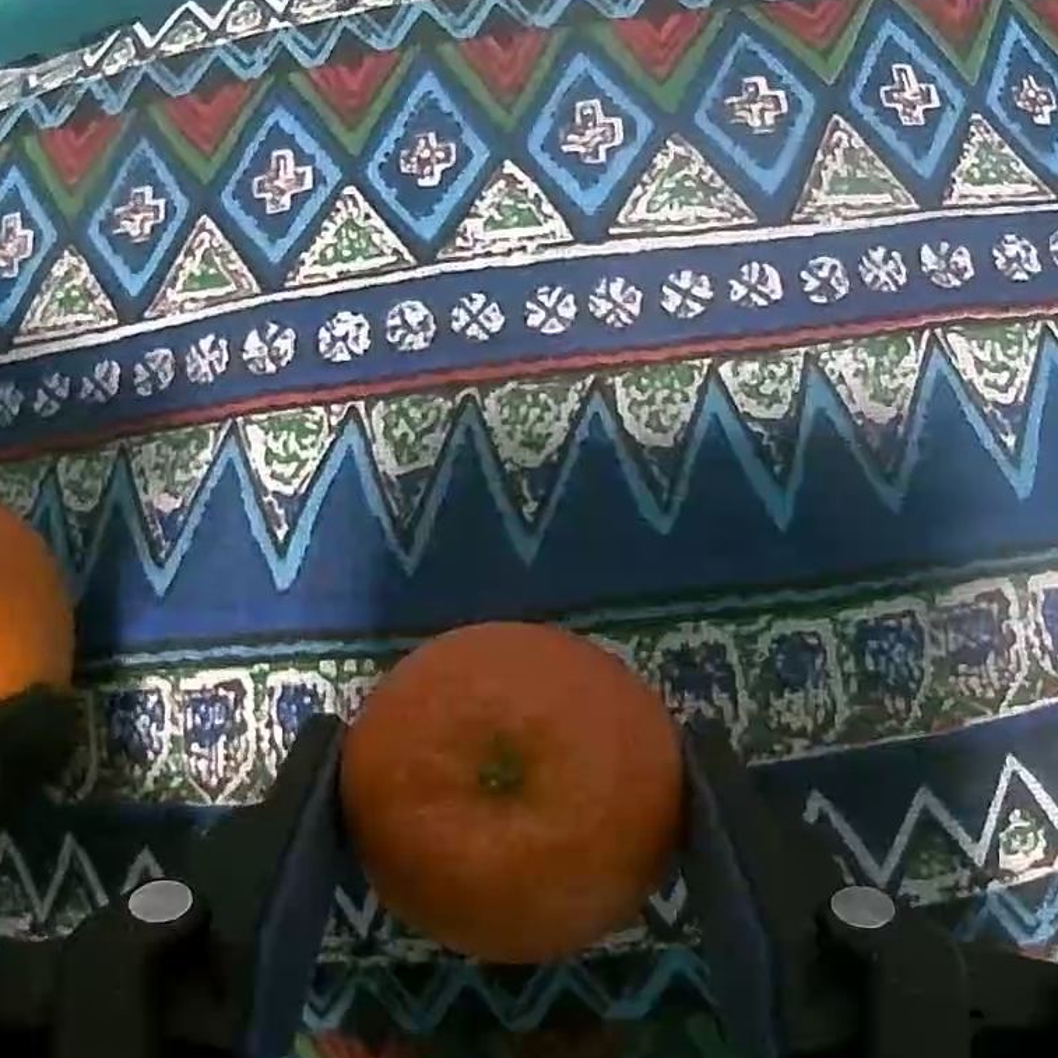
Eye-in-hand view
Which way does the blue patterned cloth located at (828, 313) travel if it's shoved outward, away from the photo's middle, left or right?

Right

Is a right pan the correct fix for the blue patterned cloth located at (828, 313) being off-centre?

Yes

